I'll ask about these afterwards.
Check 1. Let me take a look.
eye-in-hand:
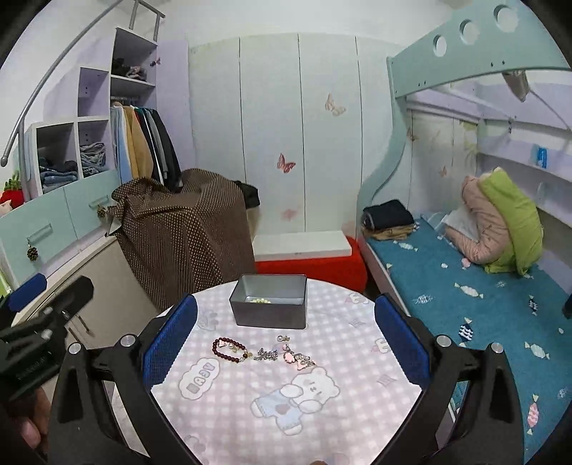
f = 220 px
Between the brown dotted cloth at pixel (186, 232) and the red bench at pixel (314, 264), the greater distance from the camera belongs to the red bench.
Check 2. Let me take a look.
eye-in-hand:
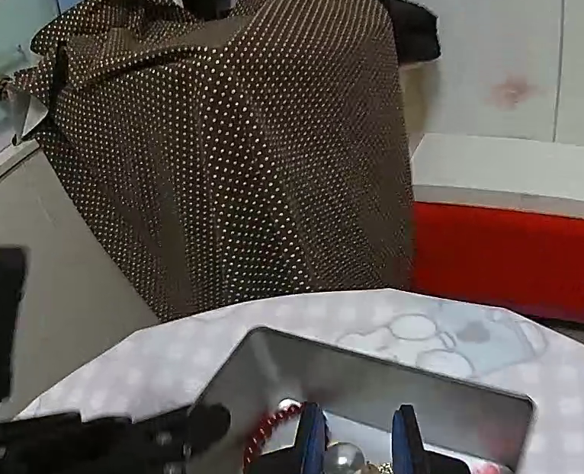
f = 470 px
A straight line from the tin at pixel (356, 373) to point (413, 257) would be 92.1 centimetres long.
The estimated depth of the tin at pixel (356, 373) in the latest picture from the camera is 22.0 centimetres.
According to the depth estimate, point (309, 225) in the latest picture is 71.9 centimetres from the camera.
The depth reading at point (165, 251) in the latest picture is 87.5 centimetres.
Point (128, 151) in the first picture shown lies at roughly 86.9 centimetres from the camera.
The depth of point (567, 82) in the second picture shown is 101.7 centimetres.
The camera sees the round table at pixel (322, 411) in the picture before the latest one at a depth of 23.9 centimetres.
